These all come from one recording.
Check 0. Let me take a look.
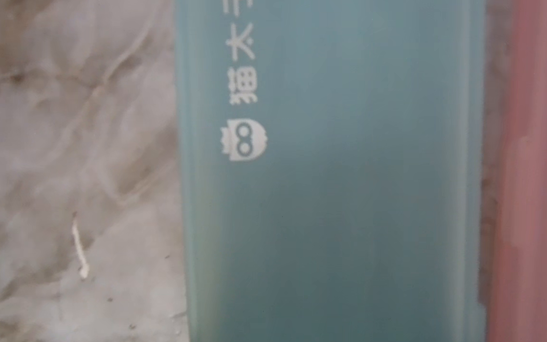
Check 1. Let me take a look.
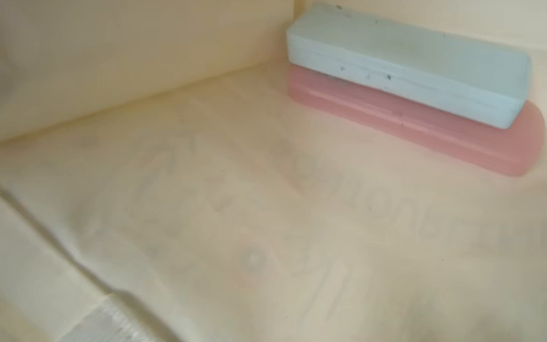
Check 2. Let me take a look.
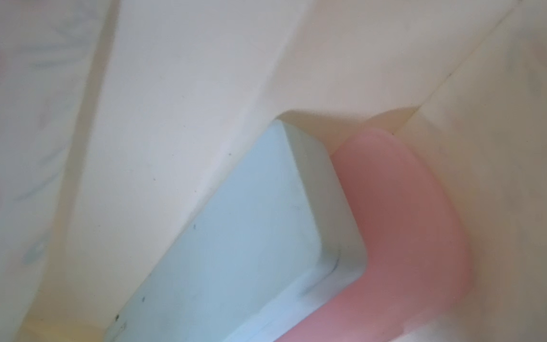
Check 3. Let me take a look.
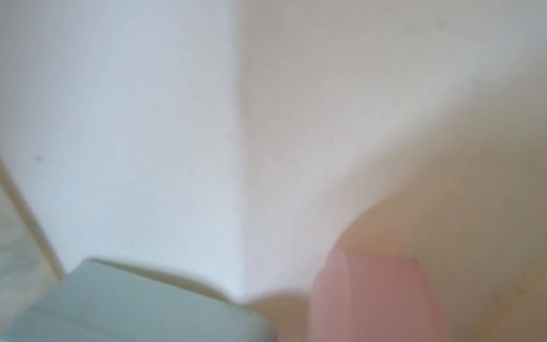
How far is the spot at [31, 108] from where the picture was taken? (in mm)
84 mm

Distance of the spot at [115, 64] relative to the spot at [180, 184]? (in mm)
27 mm

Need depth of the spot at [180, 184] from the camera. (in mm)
83 mm

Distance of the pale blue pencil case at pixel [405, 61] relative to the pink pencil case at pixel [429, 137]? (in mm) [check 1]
53 mm

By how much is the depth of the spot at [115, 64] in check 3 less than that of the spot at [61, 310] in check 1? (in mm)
86 mm

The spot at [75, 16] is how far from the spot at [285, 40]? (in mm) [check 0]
70 mm

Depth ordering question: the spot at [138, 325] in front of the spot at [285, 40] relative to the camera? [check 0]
No

